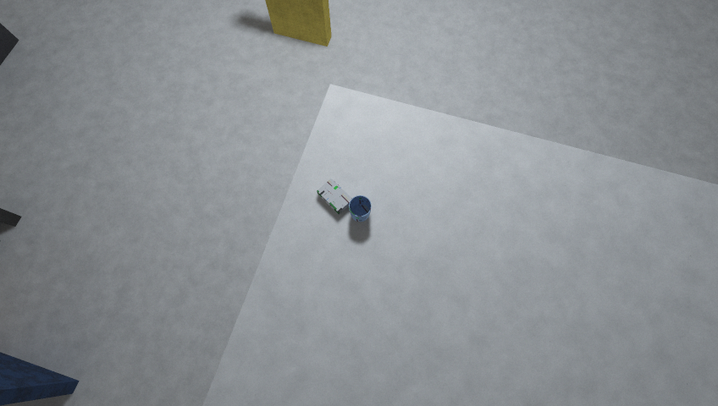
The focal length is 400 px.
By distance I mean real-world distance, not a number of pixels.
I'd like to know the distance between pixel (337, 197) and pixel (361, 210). 8 centimeters
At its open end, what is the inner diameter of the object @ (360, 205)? 6 centimeters
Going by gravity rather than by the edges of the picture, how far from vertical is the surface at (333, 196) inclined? 90 deg
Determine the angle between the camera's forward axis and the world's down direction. 20 deg
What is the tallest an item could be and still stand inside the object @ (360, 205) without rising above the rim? 6 centimeters
